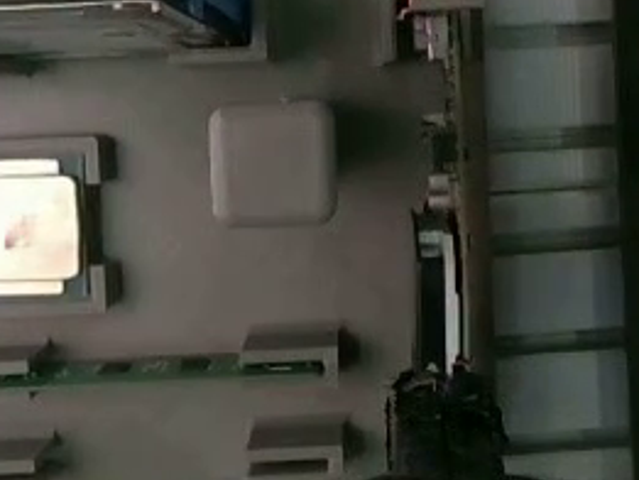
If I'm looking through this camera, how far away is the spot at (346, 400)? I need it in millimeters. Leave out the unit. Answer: 379
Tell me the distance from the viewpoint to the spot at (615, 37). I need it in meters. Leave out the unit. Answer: 0.34
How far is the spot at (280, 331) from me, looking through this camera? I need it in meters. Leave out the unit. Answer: 0.38
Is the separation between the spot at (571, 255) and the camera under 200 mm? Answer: No
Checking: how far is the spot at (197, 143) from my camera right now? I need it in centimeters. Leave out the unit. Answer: 37
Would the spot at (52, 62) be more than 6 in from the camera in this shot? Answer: Yes
